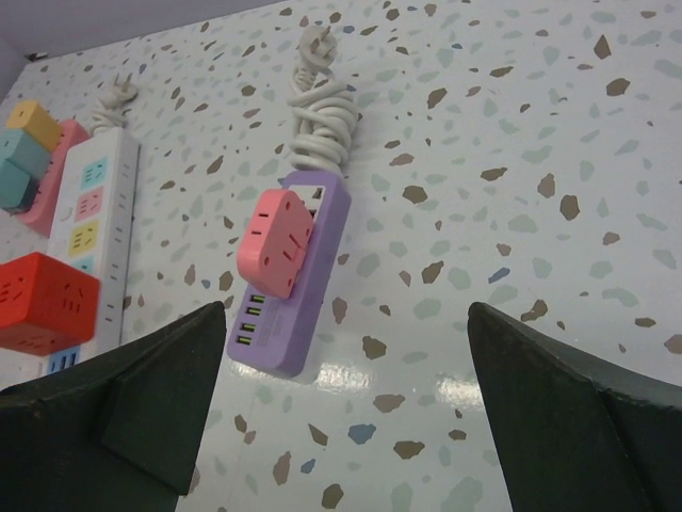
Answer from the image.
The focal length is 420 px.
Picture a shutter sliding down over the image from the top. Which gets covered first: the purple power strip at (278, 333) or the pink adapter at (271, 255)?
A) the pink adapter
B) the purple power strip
A
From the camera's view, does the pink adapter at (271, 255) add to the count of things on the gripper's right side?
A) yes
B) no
B
